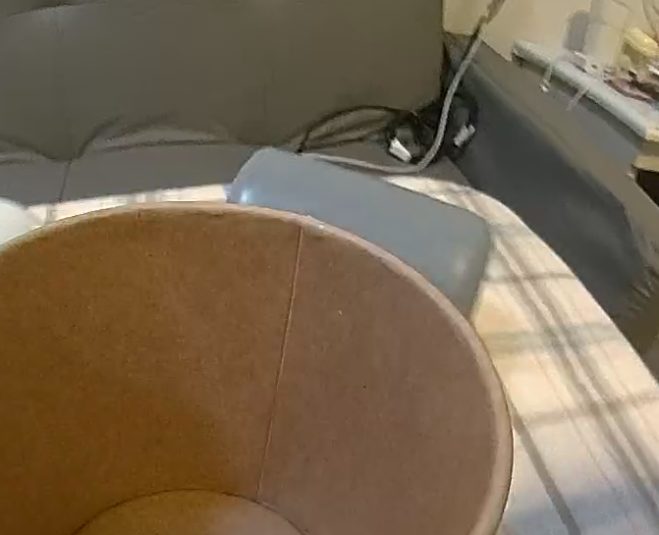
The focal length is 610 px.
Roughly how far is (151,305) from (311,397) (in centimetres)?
3.6

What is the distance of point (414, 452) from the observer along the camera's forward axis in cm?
9.7

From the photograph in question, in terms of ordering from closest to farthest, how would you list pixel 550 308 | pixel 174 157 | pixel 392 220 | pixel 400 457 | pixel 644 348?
pixel 400 457, pixel 392 220, pixel 550 308, pixel 644 348, pixel 174 157

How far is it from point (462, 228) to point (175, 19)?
0.70 meters

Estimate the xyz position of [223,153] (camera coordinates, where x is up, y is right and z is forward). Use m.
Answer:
(0.165, -0.145, 0.849)

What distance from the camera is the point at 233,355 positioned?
118mm

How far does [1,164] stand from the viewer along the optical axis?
786 millimetres

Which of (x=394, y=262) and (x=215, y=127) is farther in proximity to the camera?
(x=215, y=127)

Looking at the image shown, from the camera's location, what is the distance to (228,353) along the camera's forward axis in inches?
4.62

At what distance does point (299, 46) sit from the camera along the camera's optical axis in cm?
85.2

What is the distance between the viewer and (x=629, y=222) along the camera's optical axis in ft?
1.95

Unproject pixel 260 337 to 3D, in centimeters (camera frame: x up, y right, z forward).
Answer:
(-1.4, -1.3, 11.6)

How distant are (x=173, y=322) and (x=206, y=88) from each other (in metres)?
0.79

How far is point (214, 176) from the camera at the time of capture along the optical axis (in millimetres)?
794

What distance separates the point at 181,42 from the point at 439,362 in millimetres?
816

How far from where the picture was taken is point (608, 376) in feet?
0.89

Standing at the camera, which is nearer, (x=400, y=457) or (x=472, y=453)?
(x=472, y=453)

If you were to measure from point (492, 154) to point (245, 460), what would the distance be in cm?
77.6

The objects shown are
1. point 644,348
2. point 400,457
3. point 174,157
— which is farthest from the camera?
point 174,157

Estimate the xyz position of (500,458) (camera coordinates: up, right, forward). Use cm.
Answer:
(-2.2, 2.2, 7.0)

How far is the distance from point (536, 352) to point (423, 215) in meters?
0.10

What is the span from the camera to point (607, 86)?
918 mm
